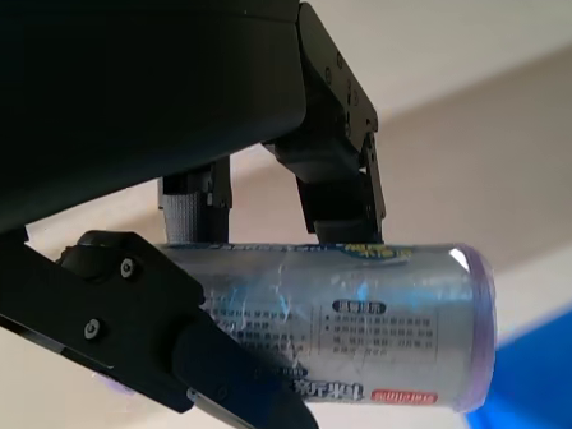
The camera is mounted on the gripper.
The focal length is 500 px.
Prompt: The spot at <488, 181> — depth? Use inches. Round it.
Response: 23 inches.

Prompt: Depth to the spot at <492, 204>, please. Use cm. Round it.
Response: I'd estimate 57 centimetres.

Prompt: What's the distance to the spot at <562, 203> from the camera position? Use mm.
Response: The spot at <562, 203> sits about 578 millimetres away.

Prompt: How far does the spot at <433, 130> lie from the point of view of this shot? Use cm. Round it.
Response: Around 58 centimetres.

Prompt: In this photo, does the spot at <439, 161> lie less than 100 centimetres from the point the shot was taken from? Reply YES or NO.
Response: YES.

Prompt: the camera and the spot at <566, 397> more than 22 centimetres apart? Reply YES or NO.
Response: YES.

